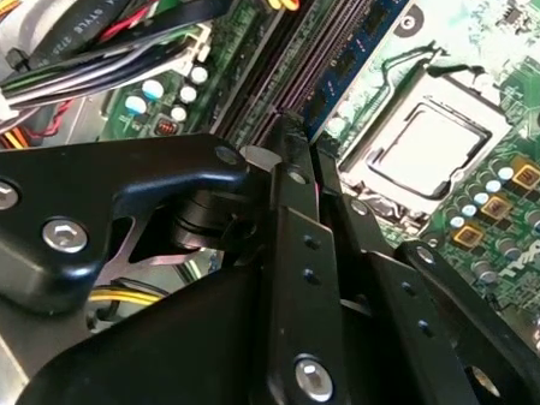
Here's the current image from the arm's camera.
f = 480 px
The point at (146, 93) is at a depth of 175 millimetres.
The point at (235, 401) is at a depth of 64 millimetres.
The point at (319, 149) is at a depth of 153 millimetres.
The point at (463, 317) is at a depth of 105 millimetres.
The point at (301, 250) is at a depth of 90 millimetres.
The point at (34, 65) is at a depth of 120 millimetres.
